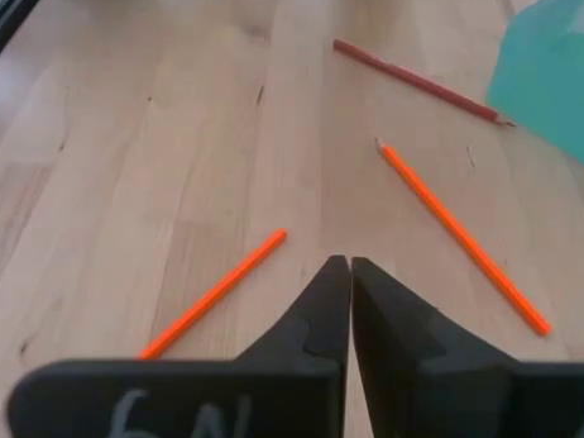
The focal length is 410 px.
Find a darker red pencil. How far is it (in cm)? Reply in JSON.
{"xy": [346, 48], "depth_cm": 37.8}
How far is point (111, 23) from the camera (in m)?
0.395
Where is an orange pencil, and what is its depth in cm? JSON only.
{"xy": [526, 312], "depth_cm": 23.8}
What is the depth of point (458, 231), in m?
0.267
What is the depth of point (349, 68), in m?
0.368
